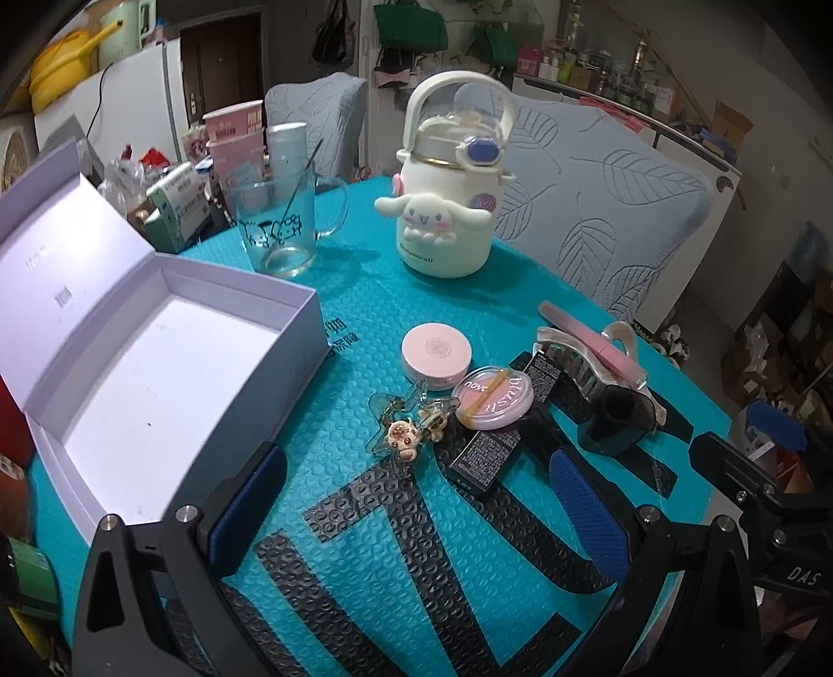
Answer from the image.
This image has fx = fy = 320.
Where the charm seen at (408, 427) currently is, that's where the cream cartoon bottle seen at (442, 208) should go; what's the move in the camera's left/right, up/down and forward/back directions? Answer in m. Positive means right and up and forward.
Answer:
-0.025, -0.153, -0.058
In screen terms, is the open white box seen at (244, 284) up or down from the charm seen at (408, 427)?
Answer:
up
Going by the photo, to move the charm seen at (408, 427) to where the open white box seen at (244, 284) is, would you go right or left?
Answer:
left
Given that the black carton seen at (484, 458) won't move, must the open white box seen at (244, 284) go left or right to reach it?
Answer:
right
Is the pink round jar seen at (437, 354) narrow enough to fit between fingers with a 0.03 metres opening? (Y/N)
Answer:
N
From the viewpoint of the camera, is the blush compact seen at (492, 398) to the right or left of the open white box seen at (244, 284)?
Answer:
right
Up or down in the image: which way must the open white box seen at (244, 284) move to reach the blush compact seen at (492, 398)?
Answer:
down
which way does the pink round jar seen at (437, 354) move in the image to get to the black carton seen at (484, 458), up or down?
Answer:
down
